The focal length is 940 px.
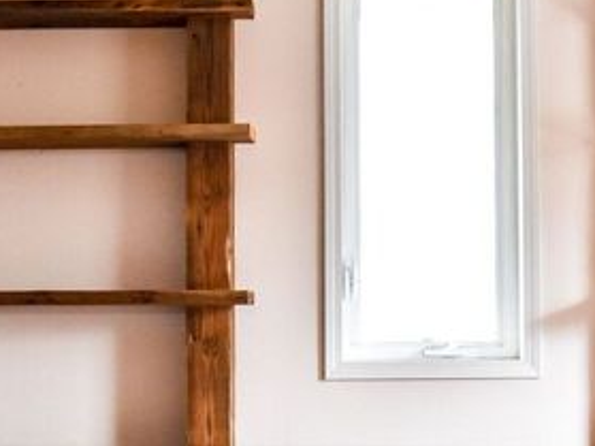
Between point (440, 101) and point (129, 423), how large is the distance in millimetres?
1589

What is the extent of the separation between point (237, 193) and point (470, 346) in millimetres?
983

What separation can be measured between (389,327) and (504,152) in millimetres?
749

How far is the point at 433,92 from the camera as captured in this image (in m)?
3.41

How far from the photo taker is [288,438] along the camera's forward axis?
3230 mm

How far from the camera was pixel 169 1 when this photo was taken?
3.21m

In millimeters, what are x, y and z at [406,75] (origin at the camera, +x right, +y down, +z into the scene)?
(398, -531, 3425)

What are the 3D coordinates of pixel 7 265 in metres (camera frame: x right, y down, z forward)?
(-1.01, 0.15, 3.36)

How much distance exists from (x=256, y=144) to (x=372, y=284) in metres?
0.64

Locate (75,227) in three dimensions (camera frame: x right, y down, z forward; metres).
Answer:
(-0.77, 0.02, 3.36)

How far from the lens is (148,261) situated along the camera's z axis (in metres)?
3.33

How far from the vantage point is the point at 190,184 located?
126 inches

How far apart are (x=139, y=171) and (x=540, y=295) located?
1464mm

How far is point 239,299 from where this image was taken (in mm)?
3046

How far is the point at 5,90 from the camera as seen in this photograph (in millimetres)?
3428

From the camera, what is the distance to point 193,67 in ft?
10.7

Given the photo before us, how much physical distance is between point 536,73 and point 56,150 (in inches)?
67.0

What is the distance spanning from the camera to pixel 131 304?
3.18 metres
